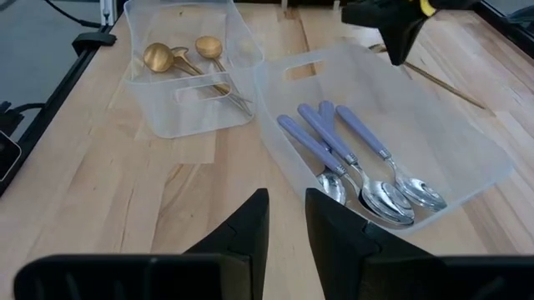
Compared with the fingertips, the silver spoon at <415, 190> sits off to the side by 14 cm to the right.
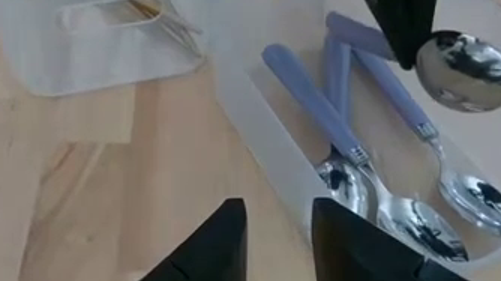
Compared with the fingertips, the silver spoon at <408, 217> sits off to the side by 8 cm to the right.
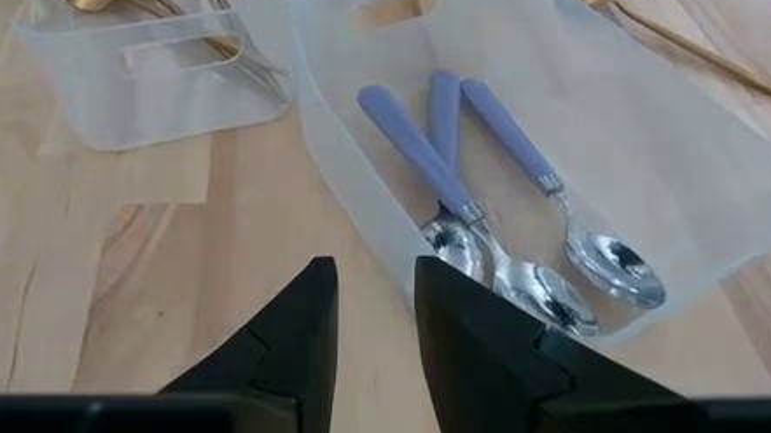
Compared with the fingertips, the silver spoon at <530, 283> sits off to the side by 8 cm to the right.
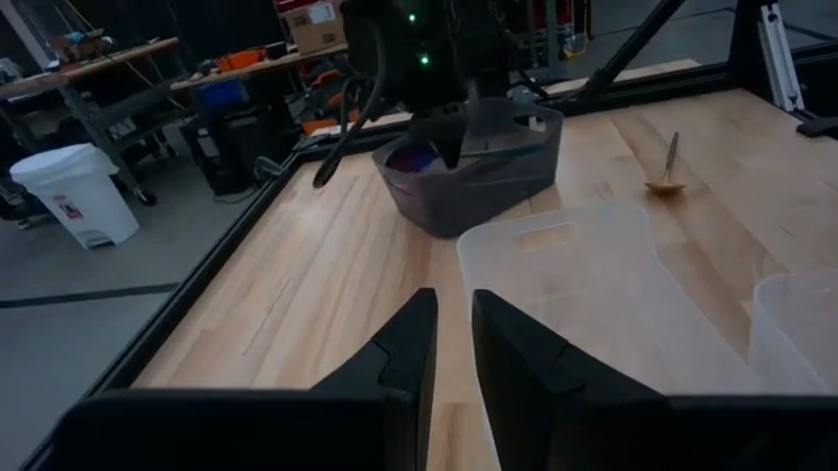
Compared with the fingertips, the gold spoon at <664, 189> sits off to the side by 24 cm to the right.
